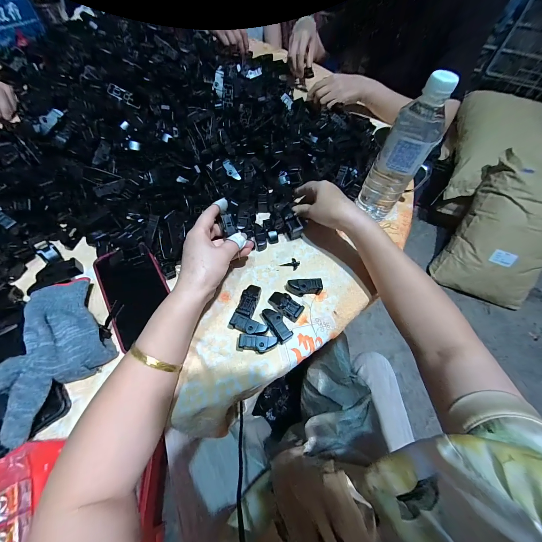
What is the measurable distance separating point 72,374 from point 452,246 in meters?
1.612

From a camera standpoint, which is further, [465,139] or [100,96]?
[465,139]

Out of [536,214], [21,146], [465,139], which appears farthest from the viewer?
[465,139]

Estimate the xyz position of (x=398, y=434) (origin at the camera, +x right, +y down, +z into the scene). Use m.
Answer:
(0.259, 0.333, 0.497)

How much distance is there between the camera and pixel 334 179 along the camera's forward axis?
0.438m

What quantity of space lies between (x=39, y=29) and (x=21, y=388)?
36.51 inches

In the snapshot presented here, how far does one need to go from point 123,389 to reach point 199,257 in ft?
0.485

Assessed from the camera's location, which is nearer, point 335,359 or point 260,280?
point 260,280

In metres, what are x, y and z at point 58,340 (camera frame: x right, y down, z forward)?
(-0.234, 0.077, 0.270)

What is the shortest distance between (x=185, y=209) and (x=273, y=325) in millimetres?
228

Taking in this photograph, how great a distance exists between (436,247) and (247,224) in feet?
5.156

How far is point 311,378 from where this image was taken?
2.136ft

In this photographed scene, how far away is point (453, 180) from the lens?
4.511 ft

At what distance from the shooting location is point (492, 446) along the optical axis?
0.200m

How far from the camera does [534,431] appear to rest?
0.203 metres

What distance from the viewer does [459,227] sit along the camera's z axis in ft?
4.294

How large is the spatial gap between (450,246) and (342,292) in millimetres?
1309

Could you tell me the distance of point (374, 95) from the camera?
0.624 m

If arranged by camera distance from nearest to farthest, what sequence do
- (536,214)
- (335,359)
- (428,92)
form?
(428,92), (335,359), (536,214)

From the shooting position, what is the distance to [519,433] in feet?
0.669

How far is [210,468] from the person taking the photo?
438 mm

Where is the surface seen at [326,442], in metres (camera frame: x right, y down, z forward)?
(0.109, 0.338, 0.483)

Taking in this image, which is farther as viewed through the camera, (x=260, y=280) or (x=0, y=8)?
(x=0, y=8)
